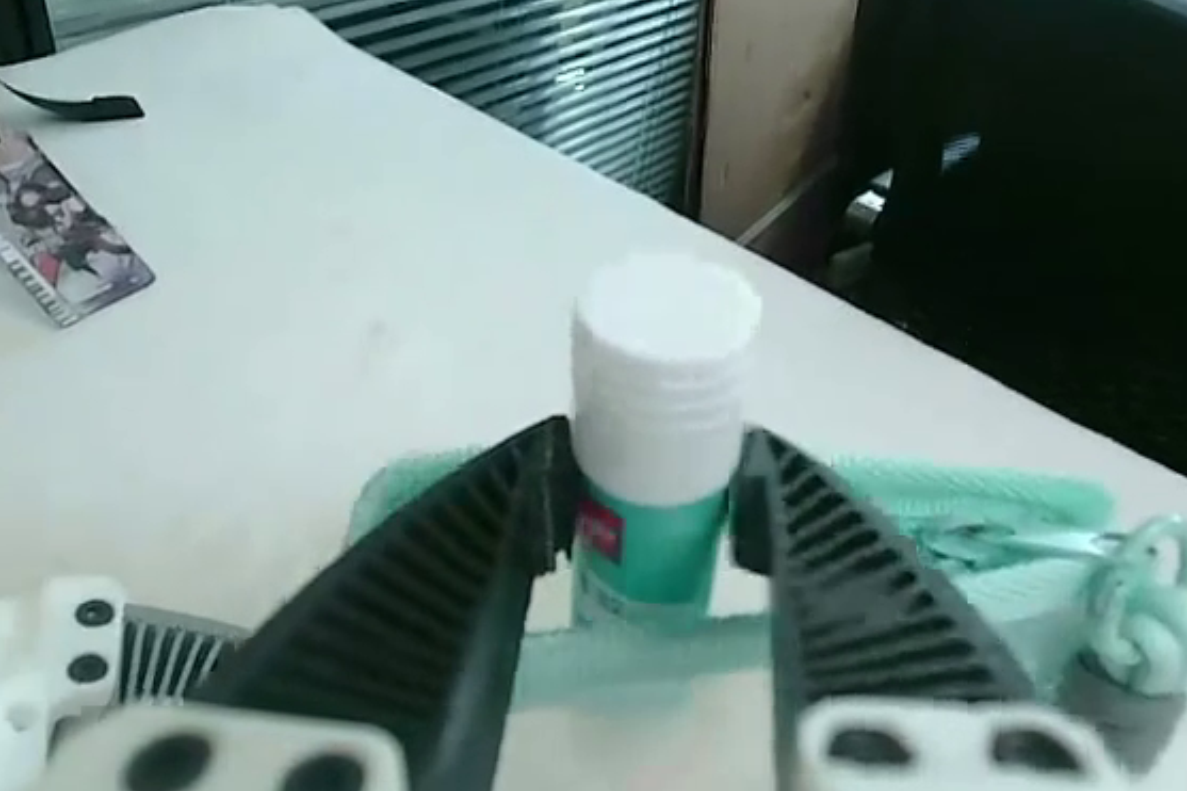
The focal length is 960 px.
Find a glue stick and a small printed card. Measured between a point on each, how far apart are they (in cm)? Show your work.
Glue stick: at (648, 504), depth ≈ 12.8 cm
Small printed card: at (69, 259), depth ≈ 44.2 cm
Offset across the image ≈ 26.8 cm
Depth offset = 44.2 - 12.8 = 31.4 cm
Straight-line distance = √(offset across the image² + depth offset²) = √(26.8² + 31.4²) = 41.3 cm
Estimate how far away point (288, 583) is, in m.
0.34
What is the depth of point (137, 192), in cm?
51.1
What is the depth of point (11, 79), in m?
0.58
